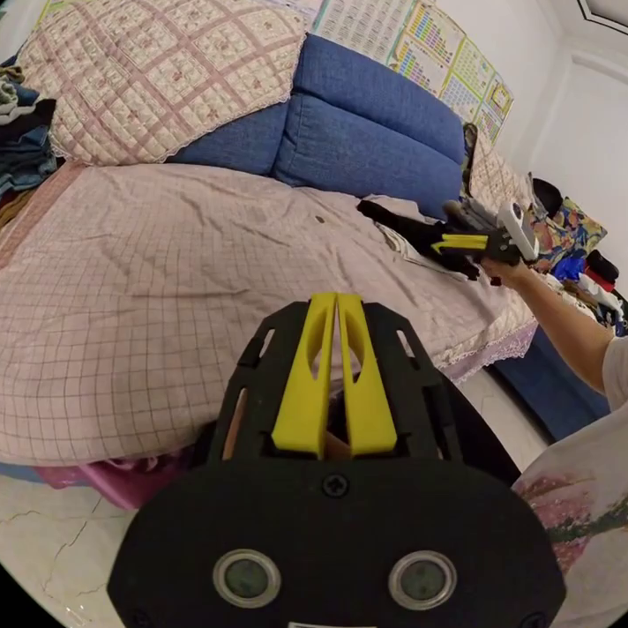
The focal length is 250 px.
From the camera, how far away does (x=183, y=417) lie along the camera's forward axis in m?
0.27

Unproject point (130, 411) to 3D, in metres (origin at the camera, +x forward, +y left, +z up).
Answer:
(0.239, 0.219, -0.117)

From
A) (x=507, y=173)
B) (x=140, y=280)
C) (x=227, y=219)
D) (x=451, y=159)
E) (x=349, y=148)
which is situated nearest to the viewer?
(x=140, y=280)

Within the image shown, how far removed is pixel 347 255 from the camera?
0.66 meters

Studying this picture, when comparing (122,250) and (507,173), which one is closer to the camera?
(122,250)

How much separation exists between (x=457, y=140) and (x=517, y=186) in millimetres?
1076

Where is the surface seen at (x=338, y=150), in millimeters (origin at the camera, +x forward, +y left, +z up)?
(948, -94, 722)

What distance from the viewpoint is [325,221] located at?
0.79 metres

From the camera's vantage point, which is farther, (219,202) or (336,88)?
(336,88)

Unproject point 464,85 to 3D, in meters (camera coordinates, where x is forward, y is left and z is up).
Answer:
(1.275, -1.231, 1.932)

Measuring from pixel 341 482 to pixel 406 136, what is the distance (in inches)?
59.35

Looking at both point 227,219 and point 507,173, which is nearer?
point 227,219

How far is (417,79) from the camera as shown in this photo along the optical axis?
1.20 m

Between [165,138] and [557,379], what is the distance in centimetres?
263.4

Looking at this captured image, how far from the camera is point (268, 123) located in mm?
804

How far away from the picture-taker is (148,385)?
0.873ft

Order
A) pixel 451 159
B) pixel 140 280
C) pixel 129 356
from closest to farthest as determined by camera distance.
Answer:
pixel 129 356, pixel 140 280, pixel 451 159

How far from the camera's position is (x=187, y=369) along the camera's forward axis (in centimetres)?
30.2

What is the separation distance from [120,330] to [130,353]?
43mm

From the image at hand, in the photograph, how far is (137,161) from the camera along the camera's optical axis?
2.173 ft

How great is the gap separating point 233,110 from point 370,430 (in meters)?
1.03

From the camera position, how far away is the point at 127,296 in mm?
333

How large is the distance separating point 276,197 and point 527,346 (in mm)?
1630
